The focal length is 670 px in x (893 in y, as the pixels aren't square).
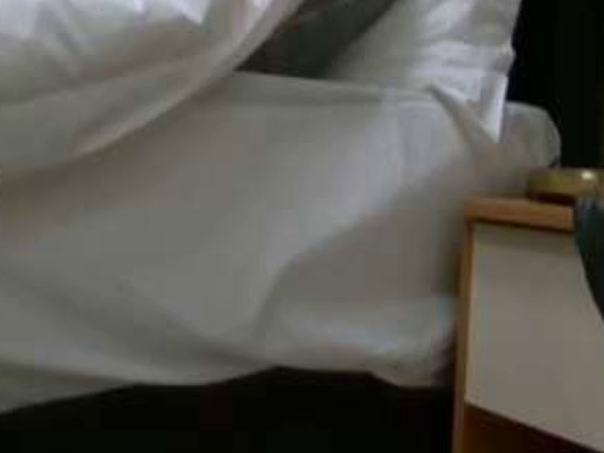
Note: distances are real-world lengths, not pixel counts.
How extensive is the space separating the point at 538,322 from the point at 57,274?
1.397ft

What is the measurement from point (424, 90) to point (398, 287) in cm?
16.9

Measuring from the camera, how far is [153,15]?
46.0cm

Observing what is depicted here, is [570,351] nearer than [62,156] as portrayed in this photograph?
No

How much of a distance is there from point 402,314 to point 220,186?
21.4 cm

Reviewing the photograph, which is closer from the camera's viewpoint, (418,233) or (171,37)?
(171,37)

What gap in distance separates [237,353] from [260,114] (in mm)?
148

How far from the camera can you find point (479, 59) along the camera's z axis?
787 millimetres

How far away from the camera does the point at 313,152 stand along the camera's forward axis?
58.5cm

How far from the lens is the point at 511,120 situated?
753mm

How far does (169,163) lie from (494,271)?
33.5cm

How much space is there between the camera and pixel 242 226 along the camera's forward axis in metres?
0.53

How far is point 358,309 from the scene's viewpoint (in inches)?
23.70

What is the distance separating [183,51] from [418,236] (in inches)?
10.94

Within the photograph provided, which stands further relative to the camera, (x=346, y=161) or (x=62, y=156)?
(x=346, y=161)

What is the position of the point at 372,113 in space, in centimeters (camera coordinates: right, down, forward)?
(6.4, -8.0, 64.1)

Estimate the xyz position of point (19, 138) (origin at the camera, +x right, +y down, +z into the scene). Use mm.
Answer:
(-178, -42, 404)

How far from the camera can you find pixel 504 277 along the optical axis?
0.65 m

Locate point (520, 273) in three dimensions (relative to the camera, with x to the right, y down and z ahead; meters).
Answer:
(0.199, 0.032, 0.641)

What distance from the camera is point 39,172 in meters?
0.42

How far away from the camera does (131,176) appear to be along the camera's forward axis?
1.534ft
